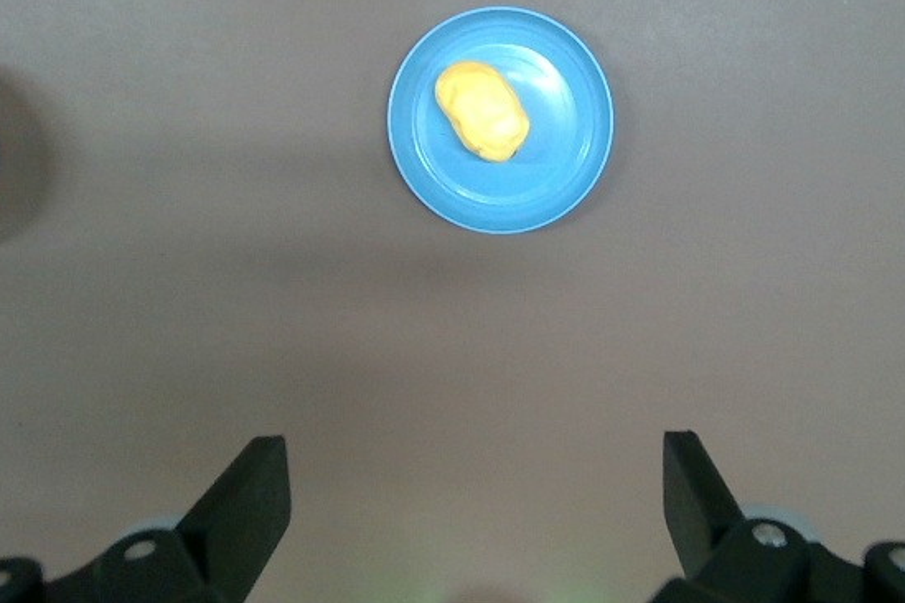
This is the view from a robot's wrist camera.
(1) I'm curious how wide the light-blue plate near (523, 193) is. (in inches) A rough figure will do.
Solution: Around 8 inches.
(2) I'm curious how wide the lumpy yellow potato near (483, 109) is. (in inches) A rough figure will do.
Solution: Around 2 inches.
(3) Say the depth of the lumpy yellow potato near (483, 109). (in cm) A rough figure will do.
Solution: Around 52 centimetres.
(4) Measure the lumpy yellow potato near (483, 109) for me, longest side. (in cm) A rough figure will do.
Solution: Around 9 centimetres.
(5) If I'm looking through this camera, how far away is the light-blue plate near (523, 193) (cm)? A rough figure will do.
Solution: Around 58 centimetres.
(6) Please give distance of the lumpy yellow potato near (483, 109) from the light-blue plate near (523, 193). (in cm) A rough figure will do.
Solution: Around 10 centimetres.
